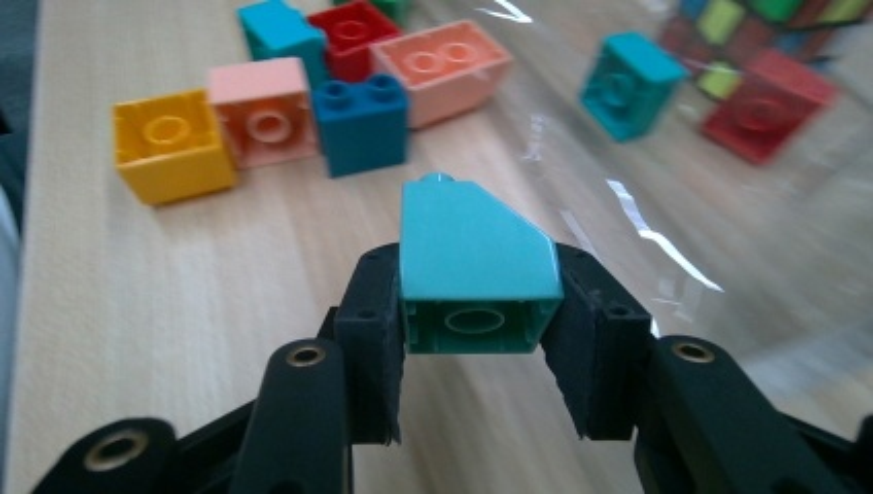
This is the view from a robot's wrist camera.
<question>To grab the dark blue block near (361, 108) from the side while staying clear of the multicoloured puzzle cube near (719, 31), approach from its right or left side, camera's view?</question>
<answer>Left</answer>
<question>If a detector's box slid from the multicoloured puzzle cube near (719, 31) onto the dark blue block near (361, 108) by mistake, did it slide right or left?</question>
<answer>Left</answer>
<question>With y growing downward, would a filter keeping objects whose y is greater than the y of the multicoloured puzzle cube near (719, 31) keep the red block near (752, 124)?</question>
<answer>Yes</answer>
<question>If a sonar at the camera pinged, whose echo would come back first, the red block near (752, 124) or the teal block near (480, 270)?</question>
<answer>The teal block</answer>
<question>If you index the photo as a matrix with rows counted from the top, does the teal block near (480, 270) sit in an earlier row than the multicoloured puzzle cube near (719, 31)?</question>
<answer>No</answer>
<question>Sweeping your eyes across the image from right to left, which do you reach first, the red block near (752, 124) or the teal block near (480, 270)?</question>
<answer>The red block</answer>
